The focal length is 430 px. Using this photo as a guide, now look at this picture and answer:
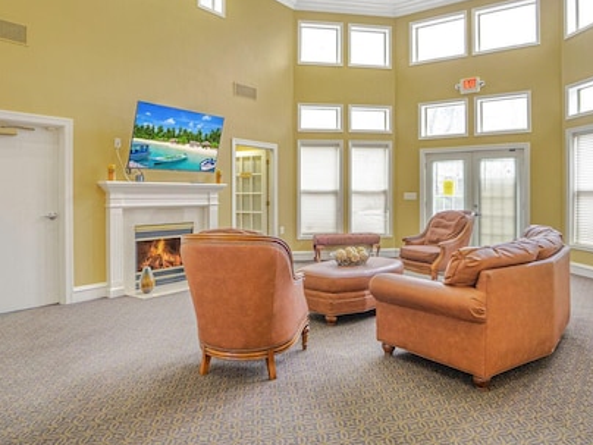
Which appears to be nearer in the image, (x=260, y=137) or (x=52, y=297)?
(x=52, y=297)

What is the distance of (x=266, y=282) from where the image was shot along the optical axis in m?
2.91

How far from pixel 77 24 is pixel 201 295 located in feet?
13.3

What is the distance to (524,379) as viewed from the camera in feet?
9.48

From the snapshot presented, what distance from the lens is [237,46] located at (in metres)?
7.14

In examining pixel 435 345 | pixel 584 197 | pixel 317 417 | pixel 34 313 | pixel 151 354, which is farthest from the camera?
pixel 584 197

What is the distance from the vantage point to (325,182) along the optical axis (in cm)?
847

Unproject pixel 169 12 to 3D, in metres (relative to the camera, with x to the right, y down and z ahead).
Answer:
(-1.76, -2.97, 6.15)

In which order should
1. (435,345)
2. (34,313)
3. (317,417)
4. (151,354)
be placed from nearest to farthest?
(317,417), (435,345), (151,354), (34,313)

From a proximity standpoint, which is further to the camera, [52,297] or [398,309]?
[52,297]

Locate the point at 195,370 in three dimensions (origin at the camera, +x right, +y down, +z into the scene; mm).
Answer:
(-707, 1060, 3311)

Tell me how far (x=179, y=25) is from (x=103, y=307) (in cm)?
396

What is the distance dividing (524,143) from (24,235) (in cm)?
726

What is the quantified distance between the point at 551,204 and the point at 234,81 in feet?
18.4

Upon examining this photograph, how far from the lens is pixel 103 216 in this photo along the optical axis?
5.61 meters

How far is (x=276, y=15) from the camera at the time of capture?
25.7 feet

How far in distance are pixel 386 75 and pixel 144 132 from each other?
489 cm

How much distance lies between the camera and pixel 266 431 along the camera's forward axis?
2425 mm

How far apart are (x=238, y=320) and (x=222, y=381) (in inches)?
18.1

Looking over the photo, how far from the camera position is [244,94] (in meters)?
7.31

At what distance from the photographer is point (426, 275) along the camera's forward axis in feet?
21.0

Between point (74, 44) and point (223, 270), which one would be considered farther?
point (74, 44)

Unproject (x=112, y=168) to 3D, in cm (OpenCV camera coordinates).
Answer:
(-220, -67, 548)
